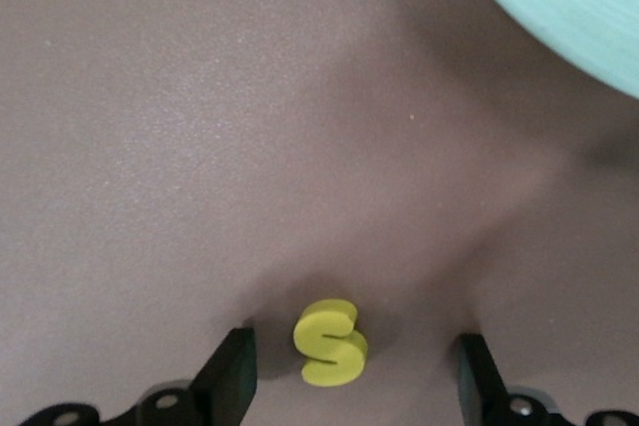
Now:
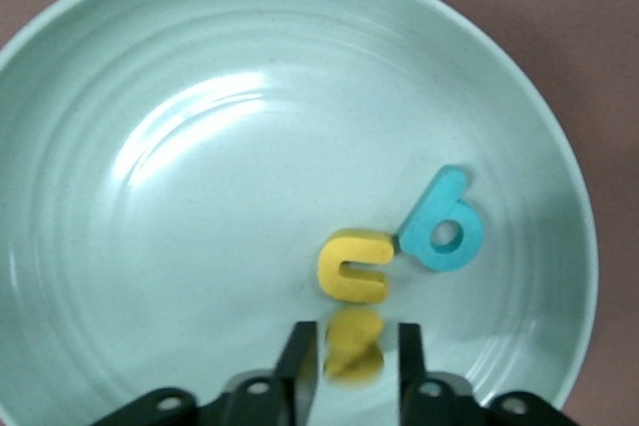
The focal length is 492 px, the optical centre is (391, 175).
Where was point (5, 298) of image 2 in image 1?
out of view
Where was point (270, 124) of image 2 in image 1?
out of view
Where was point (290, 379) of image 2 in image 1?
on the gripper
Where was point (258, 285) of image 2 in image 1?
out of view
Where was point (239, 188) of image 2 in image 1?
out of view
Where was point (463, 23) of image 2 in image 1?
out of view
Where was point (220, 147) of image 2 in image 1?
out of view
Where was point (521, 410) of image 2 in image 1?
on the gripper
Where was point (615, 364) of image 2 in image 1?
out of view
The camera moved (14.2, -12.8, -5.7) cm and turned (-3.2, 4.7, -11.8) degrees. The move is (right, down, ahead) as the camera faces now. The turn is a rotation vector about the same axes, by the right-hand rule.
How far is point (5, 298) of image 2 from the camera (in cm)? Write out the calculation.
Same point in image 1: out of view, so can't triangulate
Depth by eye ≈ 15.9 cm
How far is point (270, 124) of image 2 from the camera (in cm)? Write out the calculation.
Same point in image 1: out of view, so can't triangulate
Depth by eye ≈ 15.8 cm
